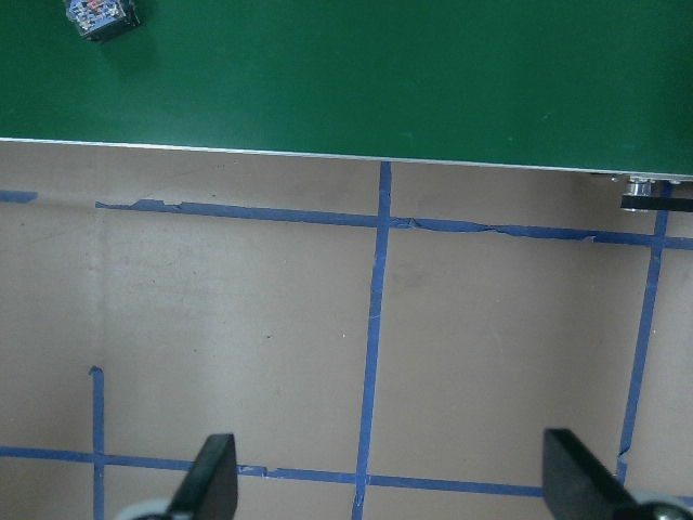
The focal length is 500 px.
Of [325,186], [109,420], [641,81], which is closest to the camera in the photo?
[641,81]

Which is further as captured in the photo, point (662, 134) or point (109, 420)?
point (109, 420)

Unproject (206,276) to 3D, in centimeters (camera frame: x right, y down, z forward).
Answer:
(-12.8, 1.5, 45.2)

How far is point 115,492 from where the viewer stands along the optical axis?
1.599 feet

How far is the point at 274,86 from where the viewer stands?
35.4cm

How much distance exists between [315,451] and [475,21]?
38.8cm

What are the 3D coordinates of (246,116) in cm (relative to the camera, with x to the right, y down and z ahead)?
(-7.3, -10.2, 35.7)

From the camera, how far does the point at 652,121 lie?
1.153ft

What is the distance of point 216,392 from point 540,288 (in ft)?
1.021

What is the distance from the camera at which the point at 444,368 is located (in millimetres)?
462

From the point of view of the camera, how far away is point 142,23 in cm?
35.1

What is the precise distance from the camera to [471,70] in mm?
351

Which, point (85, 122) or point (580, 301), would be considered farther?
point (580, 301)

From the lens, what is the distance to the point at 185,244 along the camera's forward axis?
17.63 inches

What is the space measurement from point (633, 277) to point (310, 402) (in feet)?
1.024

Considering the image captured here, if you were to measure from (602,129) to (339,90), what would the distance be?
0.612 ft

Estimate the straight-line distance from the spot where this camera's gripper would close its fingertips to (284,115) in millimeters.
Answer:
259

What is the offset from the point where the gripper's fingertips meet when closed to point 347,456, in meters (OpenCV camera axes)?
(-0.013, 0.128, 0.317)

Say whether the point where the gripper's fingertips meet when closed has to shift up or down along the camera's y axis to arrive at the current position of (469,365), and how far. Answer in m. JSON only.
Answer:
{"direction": "down", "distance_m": 0.039}

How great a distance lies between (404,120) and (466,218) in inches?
4.82

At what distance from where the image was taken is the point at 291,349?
1.514ft

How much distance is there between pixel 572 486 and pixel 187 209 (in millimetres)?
387

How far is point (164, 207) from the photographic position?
44.3 centimetres

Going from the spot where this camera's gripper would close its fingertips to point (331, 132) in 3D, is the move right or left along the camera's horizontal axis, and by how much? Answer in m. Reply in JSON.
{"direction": "left", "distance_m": 0.024}

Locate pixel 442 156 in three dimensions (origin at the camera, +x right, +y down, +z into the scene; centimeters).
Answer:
(6.6, -7.3, 35.6)

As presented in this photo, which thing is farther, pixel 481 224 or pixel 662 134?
pixel 481 224

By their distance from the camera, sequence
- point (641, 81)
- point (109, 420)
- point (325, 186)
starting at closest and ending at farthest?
point (641, 81)
point (325, 186)
point (109, 420)
